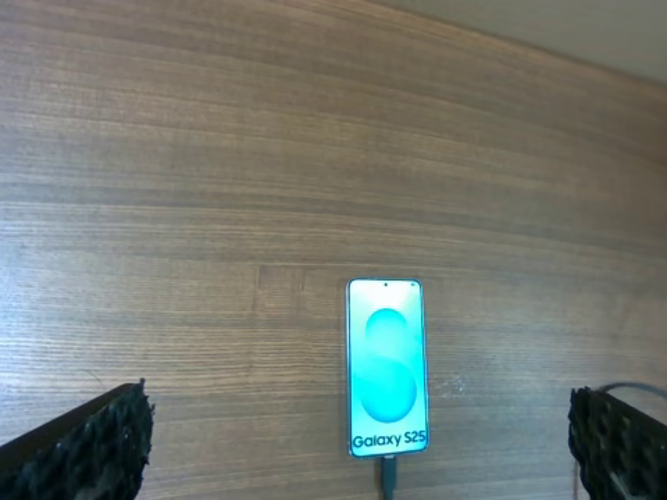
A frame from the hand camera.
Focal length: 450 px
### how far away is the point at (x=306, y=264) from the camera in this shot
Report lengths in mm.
Around 388 mm.

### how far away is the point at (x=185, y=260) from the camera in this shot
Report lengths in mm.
Around 363 mm.

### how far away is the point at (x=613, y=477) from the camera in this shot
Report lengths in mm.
Around 80 mm.

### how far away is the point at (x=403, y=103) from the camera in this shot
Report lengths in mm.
Around 449 mm.

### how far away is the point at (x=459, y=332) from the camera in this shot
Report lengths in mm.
Around 413 mm.

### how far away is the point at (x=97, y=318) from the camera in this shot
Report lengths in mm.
Around 339 mm.

